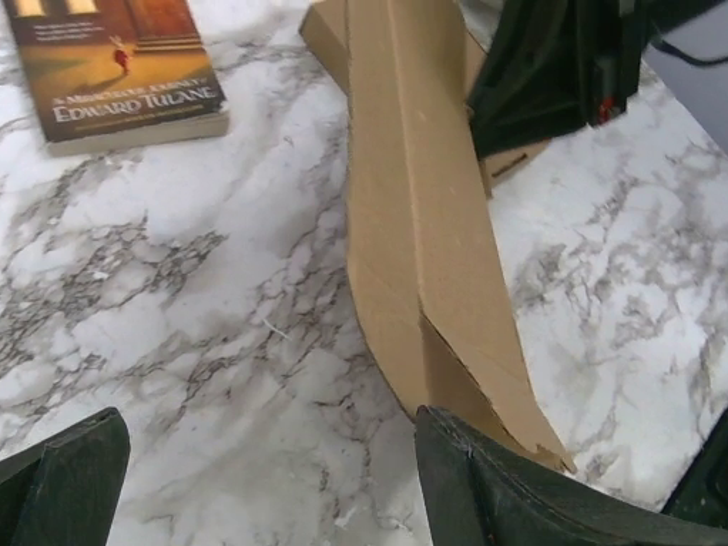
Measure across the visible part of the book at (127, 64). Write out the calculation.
Physical size ~ 12.7 cm
Opposite edges: (25, 79), (206, 54)
Apparent size = sqrt((206 - 25)**2 + (79 - 54)**2) = 183 px
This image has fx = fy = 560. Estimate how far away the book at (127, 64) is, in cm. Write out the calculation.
Distance from the camera = focal length * physical size / apparent size = 560 * 12.7 / 183 = 38.9 cm
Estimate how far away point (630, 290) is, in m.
0.508
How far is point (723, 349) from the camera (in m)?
0.523
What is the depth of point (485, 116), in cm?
31.8
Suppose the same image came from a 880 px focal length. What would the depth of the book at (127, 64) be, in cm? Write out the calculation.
Distance from the camera = focal length * physical size / apparent size = 880 * 12.7 / 183 = 61.1 cm
